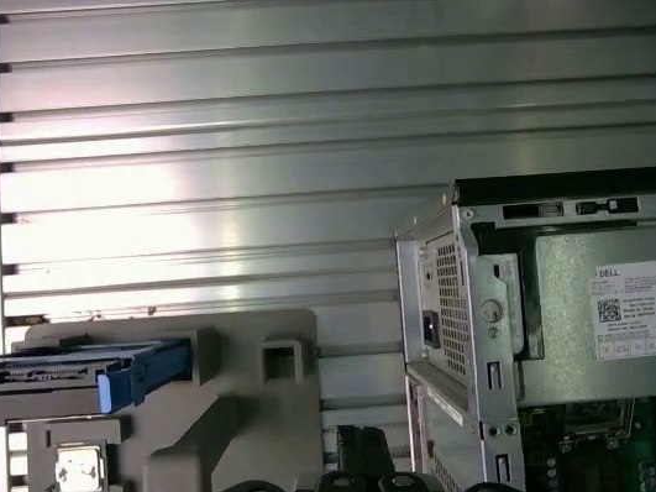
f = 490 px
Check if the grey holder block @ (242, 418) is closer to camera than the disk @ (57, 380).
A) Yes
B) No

B) No

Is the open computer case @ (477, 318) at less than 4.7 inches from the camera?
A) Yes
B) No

B) No

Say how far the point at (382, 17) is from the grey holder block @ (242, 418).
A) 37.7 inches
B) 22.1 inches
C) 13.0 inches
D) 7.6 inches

C) 13.0 inches

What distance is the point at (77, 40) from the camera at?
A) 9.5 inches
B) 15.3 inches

B) 15.3 inches

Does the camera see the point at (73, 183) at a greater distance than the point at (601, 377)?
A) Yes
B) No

A) Yes

